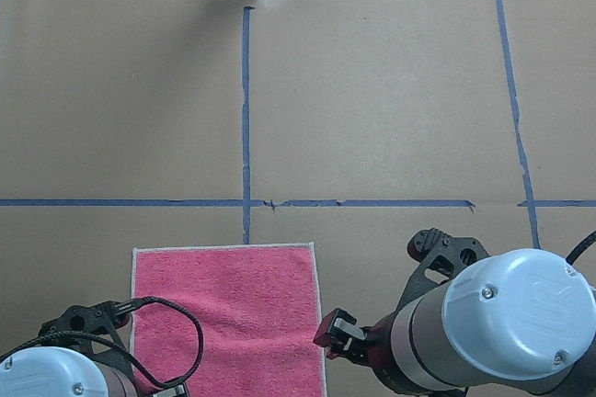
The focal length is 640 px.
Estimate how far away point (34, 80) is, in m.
0.972
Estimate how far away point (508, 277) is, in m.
0.369
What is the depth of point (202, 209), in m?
0.892
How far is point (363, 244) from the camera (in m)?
0.882
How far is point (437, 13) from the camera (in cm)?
102.2
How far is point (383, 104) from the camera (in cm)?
96.2
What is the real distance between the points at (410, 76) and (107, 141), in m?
0.466
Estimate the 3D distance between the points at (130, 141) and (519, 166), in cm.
56.3
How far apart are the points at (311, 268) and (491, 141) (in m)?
0.336
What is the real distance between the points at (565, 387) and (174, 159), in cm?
65.9
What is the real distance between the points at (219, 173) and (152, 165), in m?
0.099
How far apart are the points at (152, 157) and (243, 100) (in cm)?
16.2
